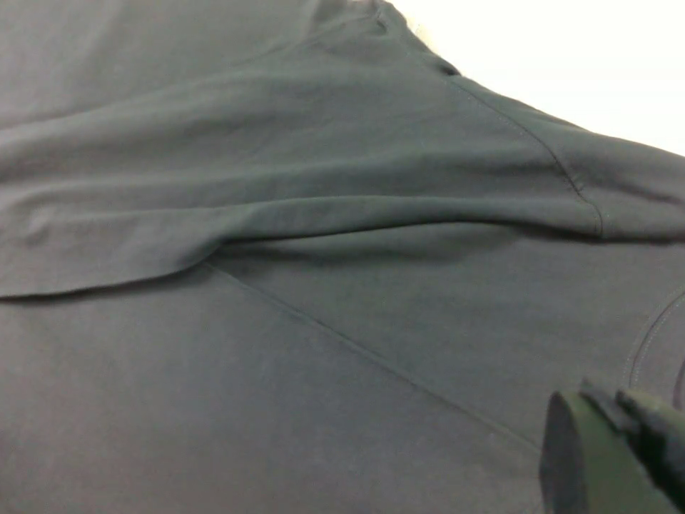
Compute the depth of point x=377, y=145 in camera coordinates. I need it in centimetres. Round it. Depth: 41 cm.
Give me the range from the camera to point x=678, y=348. I need it in centimetres. Round it. 34 cm from the camera.
Where in the image can you see the shirt? x=290, y=356
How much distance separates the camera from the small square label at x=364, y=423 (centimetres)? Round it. I'd need a view that shows the small square label, and this one doesn't.
